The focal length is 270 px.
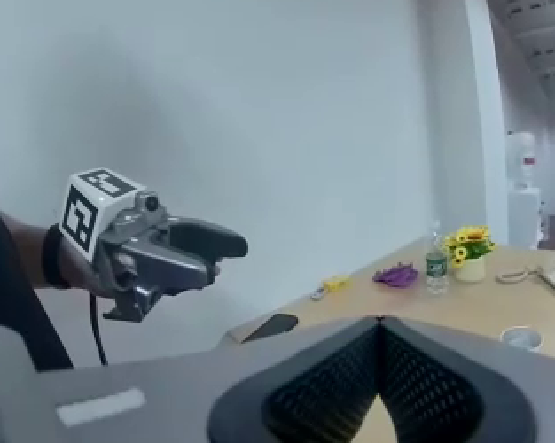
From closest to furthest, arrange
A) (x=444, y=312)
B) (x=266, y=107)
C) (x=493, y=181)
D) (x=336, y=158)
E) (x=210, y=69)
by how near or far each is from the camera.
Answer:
(x=444, y=312) → (x=210, y=69) → (x=266, y=107) → (x=336, y=158) → (x=493, y=181)

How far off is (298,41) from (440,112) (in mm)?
967

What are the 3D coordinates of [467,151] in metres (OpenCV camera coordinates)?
(1.012, -0.381, 1.171)

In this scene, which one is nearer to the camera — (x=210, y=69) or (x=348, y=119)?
(x=210, y=69)

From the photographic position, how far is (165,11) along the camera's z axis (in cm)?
61.2

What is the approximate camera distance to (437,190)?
50.97 inches

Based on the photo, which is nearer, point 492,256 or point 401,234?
point 492,256

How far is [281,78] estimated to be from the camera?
2.607 feet

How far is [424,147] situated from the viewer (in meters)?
1.20

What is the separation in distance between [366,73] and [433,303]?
0.92 m

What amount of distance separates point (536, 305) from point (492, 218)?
972mm

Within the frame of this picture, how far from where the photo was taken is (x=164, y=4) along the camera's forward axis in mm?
606

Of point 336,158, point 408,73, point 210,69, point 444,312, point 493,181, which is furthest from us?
point 493,181

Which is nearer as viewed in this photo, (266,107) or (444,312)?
(444,312)

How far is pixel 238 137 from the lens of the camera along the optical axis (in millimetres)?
761

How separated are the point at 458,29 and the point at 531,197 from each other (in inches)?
53.13

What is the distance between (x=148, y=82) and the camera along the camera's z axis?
2.075 ft

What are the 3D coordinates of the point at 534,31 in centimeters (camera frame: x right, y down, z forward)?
(275.9, -225.0, 163.1)

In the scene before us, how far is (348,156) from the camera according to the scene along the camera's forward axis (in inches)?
37.86

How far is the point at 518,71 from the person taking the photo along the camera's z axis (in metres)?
2.33

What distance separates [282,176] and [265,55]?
1.236ft

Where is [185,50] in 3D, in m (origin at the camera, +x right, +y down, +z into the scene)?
(-0.271, -0.431, 0.658)

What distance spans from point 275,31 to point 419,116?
846 mm
